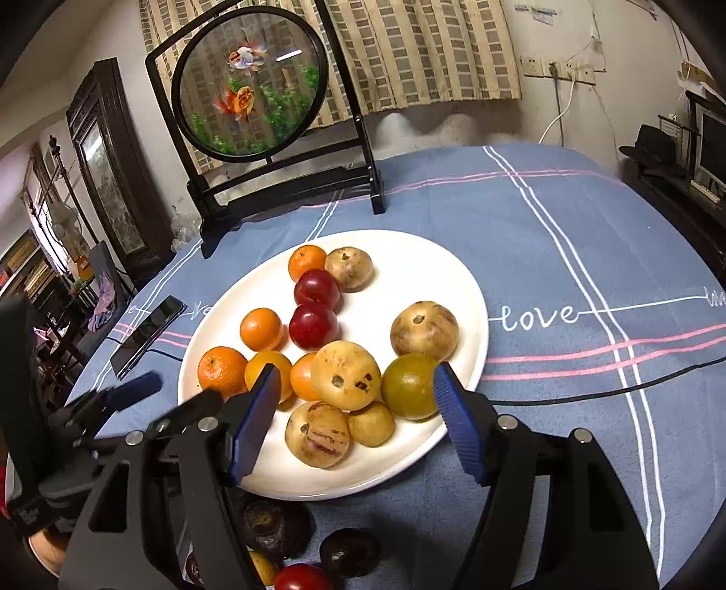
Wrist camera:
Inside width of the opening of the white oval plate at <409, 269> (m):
0.25
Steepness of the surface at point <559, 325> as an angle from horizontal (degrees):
0
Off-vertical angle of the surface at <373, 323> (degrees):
88
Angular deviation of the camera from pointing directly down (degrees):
50
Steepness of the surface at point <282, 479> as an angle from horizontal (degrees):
52
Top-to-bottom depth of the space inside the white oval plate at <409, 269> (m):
0.03
